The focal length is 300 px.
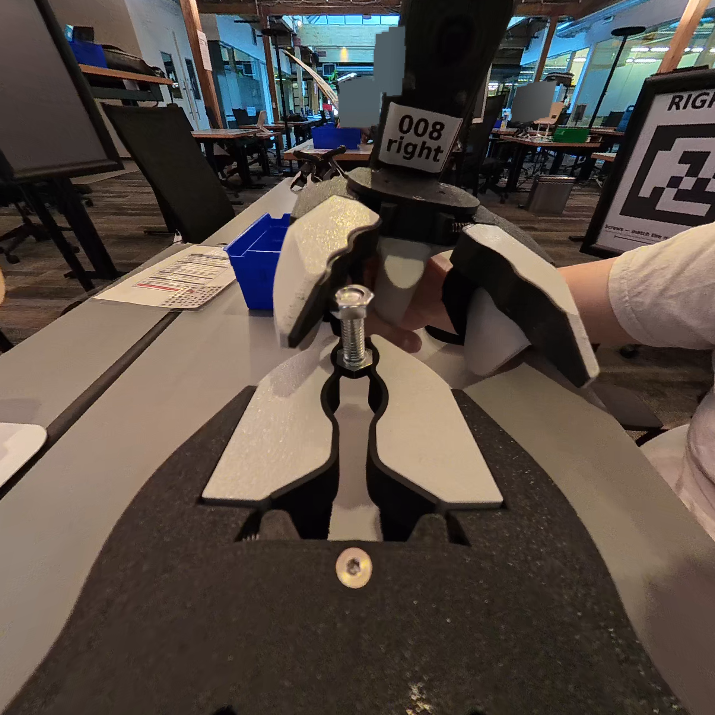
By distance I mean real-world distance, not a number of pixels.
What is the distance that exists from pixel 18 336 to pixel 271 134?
14.565 feet

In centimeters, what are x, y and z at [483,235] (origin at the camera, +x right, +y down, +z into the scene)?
(5.6, -5.5, 13.5)

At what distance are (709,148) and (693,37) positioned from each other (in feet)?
24.85

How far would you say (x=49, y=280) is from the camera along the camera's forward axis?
2151 millimetres

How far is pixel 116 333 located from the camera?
43.7 centimetres

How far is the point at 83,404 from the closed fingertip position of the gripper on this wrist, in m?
0.36

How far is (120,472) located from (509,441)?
0.33 metres

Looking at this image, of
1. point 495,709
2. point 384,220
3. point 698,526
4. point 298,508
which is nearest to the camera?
point 495,709

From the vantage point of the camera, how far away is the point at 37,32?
0.58 m

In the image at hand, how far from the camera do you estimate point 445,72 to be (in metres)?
0.14

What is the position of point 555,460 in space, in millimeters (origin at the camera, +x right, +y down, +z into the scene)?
(190, 99, 289)

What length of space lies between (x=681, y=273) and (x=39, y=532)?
0.58m

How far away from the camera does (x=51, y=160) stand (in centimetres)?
62.7

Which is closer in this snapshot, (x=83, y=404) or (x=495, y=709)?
(x=495, y=709)

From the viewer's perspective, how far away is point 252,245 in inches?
20.22

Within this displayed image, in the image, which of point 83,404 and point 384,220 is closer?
point 384,220

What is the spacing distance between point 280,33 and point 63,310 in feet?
18.05

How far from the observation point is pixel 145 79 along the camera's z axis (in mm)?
1997

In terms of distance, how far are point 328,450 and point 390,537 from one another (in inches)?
7.85

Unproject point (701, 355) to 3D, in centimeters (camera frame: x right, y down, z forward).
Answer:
(189.0, -1.1, 164.7)

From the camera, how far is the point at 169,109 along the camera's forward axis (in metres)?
1.11

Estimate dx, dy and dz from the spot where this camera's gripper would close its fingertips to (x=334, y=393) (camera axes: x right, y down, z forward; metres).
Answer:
(-0.007, 0.020, -0.041)

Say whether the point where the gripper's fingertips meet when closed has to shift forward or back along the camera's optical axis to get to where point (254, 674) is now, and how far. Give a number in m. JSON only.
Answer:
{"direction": "back", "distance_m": 0.106}

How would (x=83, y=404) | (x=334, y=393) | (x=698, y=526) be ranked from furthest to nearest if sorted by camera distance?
(x=83, y=404) → (x=698, y=526) → (x=334, y=393)

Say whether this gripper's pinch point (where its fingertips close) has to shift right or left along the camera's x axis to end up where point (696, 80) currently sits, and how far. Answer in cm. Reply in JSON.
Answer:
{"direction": "right", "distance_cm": 55.5}

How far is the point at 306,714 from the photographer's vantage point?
1.43 inches

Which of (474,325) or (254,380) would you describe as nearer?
(474,325)
